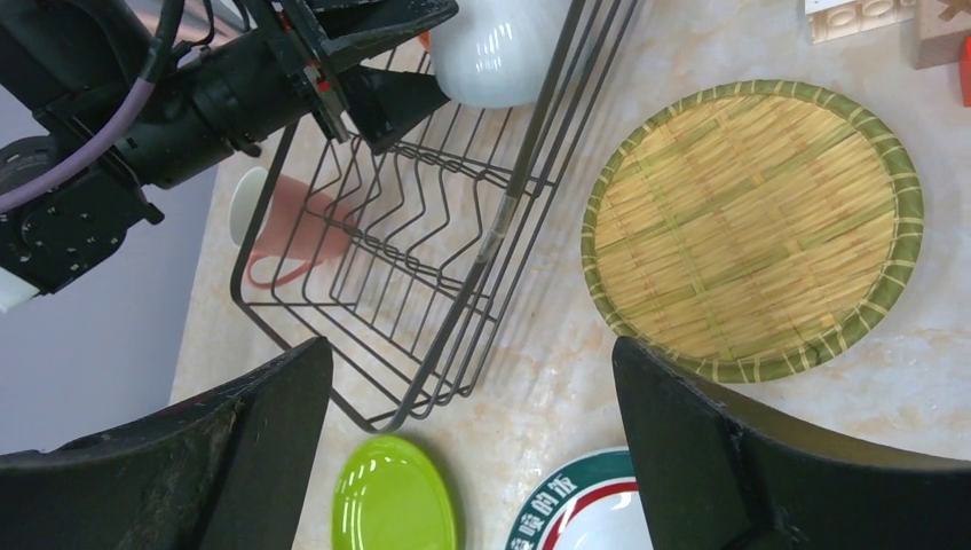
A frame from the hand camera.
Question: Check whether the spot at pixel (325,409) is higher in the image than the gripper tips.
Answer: No.

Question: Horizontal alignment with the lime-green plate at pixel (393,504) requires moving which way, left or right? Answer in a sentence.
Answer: That's left.

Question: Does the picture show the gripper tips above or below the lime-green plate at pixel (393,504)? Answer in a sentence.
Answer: In the picture, the gripper tips are above the lime-green plate at pixel (393,504).

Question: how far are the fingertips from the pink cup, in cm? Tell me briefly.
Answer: Something like 36.8 cm.

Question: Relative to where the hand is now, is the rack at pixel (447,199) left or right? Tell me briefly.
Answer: Going by the photo, left.

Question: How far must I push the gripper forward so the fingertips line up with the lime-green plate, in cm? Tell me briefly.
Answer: About 4.5 cm along the axis.

